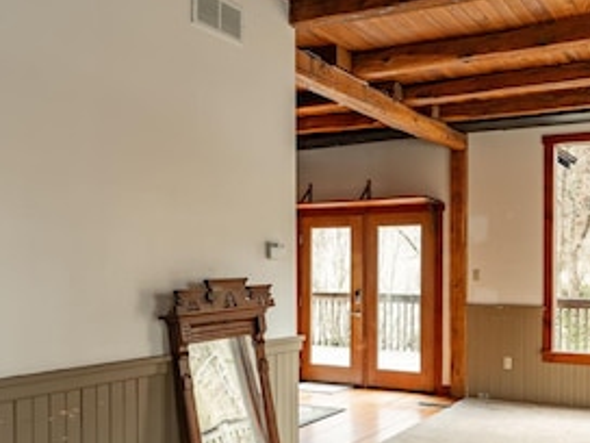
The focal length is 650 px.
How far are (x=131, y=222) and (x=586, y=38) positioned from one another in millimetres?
2898

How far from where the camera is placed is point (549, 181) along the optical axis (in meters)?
6.16

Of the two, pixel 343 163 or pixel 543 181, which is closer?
pixel 543 181

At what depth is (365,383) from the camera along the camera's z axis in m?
7.30

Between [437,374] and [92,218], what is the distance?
486 centimetres

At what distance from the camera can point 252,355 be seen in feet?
11.5

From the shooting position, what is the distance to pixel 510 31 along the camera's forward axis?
4257 millimetres

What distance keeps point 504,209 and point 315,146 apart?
2430 mm

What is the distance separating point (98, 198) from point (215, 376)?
102 centimetres

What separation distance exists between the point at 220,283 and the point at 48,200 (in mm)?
847

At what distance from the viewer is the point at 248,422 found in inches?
134

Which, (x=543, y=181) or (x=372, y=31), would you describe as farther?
(x=543, y=181)

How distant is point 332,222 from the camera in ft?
25.0

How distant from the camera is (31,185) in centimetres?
269

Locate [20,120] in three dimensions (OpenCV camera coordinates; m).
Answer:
(-0.93, -0.34, 2.68)

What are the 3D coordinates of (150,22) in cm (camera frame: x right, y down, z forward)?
(-58, -84, 317)

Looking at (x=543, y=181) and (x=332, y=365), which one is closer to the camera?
(x=543, y=181)

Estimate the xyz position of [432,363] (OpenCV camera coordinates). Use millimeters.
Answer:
(1494, 1548, 6839)

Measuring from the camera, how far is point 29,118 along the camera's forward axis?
2.70 meters

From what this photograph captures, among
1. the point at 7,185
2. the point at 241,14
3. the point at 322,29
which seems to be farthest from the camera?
the point at 322,29

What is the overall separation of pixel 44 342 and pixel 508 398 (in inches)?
194

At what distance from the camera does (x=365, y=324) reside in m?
7.33

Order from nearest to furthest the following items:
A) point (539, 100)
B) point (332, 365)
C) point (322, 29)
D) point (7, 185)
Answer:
point (7, 185)
point (322, 29)
point (539, 100)
point (332, 365)
